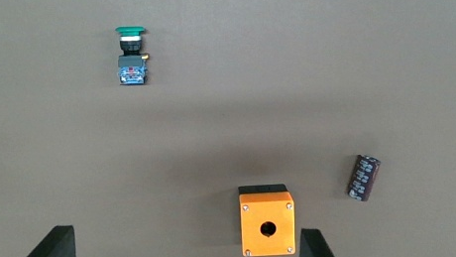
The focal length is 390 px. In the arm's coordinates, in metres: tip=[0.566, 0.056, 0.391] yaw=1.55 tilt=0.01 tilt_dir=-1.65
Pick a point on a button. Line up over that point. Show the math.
Button: pixel (131, 58)
Going straight down, the gripper lands at: (209, 108)
Gap right in the picture ≈ -0.105 m
Gap up in the picture ≈ 0.074 m
Picture right, in the arm's axes = (cos(yaw), sin(yaw)) = (cos(1.55), sin(1.55)) = (0.021, 1.000)
Picture up, in the arm's axes = (-sin(yaw), cos(yaw)) = (-1.000, 0.021)
Move = gap right × picture right + gap up × picture up = -0.105 × (0.021, 1.000) + 0.074 × (-1.000, 0.021) = (-0.076, -0.103) m
Target = tip + move = (0.566, 0.056) + (-0.076, -0.103) = (0.490, -0.047) m
Length of the move = √((-0.076)² + (-0.103)²) = 0.128 m
Lined up to begin with (within 0.02 m)? 0.128 ≥ 0.02, so no
